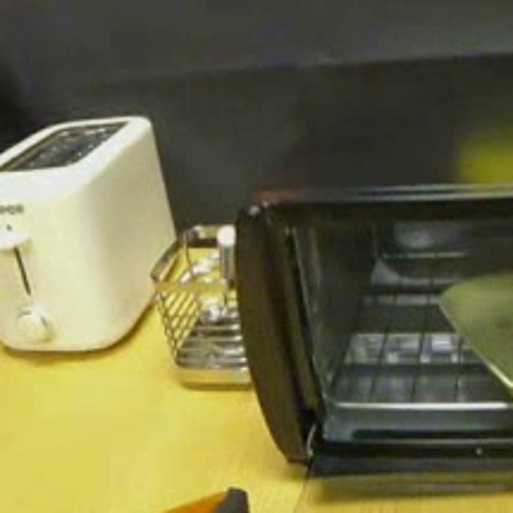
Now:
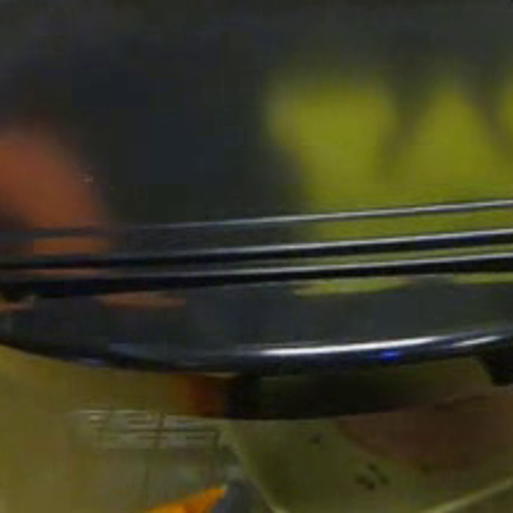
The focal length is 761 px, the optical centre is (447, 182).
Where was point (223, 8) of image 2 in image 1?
[434, 81]
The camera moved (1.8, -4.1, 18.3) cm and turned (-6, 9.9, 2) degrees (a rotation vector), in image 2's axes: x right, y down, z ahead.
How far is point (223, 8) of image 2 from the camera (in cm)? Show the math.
Match in image 1: (434, 81)
Lens distortion: too large to triangulate
Depth by eye ≈ 50.9 cm
